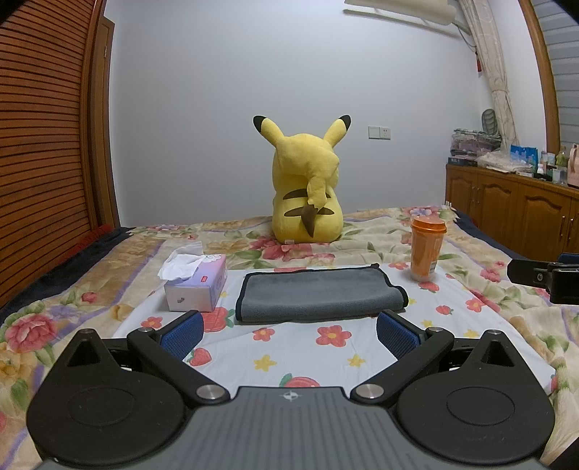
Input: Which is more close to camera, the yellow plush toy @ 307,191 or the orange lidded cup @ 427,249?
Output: the orange lidded cup
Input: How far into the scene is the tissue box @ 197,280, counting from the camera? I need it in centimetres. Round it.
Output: 46 centimeters
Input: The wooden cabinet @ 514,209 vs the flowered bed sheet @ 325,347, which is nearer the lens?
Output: the flowered bed sheet
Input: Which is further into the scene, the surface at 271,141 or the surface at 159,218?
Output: the surface at 159,218
